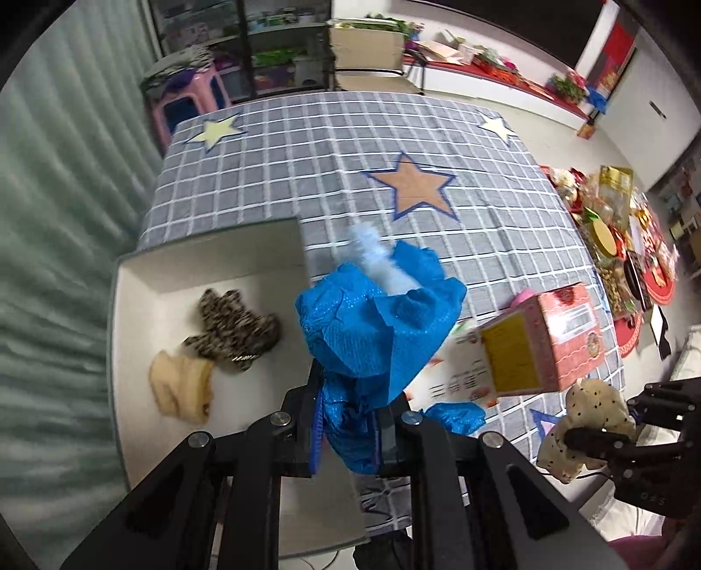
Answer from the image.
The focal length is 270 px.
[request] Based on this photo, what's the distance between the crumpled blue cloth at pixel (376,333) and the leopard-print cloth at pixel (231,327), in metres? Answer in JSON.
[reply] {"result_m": 0.217}
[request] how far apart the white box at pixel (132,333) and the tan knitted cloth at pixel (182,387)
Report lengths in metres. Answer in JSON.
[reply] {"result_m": 0.079}
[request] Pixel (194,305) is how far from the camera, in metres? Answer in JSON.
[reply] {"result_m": 0.288}
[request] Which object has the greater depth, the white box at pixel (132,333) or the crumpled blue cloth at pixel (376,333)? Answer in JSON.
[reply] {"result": "white box"}
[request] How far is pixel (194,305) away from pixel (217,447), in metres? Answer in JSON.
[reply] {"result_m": 0.265}
